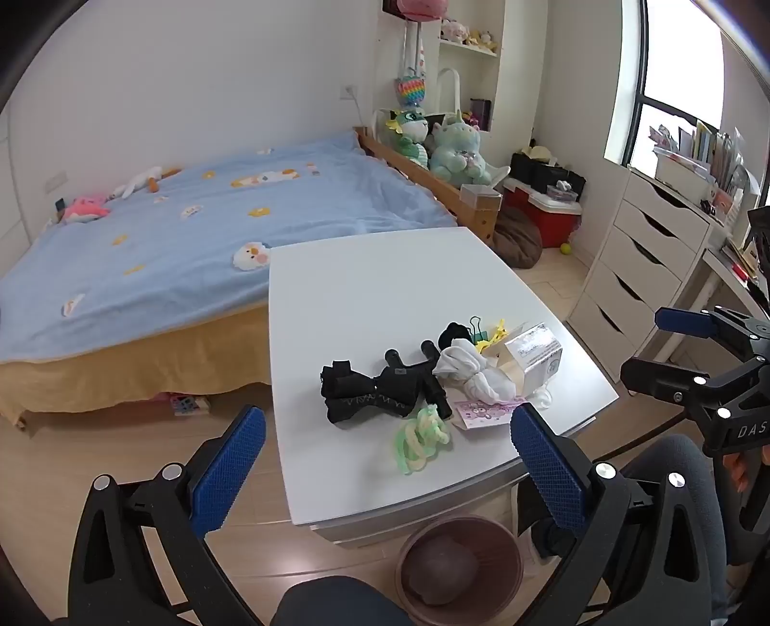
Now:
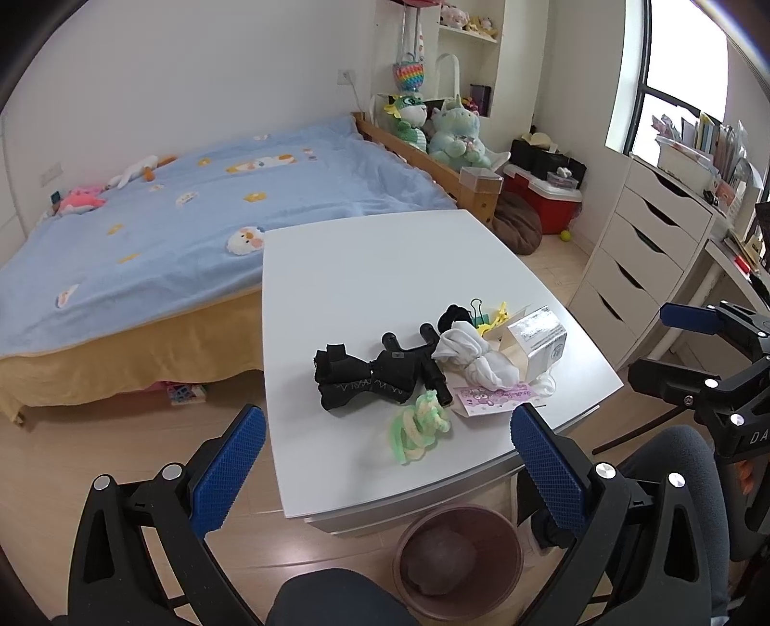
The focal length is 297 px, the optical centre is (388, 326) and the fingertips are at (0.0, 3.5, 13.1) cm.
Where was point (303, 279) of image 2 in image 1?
[309, 296]
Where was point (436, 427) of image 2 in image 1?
[436, 439]
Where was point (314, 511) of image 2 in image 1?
[320, 519]
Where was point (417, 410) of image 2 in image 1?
[418, 423]
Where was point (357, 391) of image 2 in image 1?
[362, 405]
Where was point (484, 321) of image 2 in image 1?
[483, 338]
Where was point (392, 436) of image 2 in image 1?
[395, 448]
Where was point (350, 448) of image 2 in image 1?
[355, 459]
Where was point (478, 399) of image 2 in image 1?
[476, 413]
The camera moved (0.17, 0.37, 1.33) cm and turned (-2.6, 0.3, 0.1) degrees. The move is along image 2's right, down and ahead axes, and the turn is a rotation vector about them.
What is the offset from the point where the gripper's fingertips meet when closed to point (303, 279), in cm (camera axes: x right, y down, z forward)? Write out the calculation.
Same point in image 1: (309, 296)
Lens distortion: small
Corrected for the turn = (309, 296) rotated by (2.6, -0.3, -0.1) degrees = (307, 282)
Disparity in x = 307 − 303 = 4 px, too small to triangulate
Estimated depth ≈ 33.2 cm
Right of the camera ≈ -9.9 cm
Down from the camera ≈ -5.6 cm
From the fingertips = (right, down, depth) − fingertips = (-9.9, -5.6, 33.2) − (0.0, 3.5, 13.1) = (-9.9, -9.1, 20.1) cm
Between the fingers? no
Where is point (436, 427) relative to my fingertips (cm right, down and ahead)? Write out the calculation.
Same point in image 1: (436, 439)
Lens distortion: small
Corrected for the turn = (436, 439) rotated by (2.6, -0.3, -0.1) degrees = (434, 424)
Disparity in y = 424 − 427 = -3 px, too small to triangulate
Estimated depth ≈ 19.0 cm
Right of the camera ≈ 3.2 cm
Down from the camera ≈ 6.8 cm
From the fingertips = (right, down, depth) − fingertips = (3.2, 6.8, 19.0) − (0.0, 3.5, 13.1) = (3.2, 3.3, 5.9) cm
Between the fingers? no
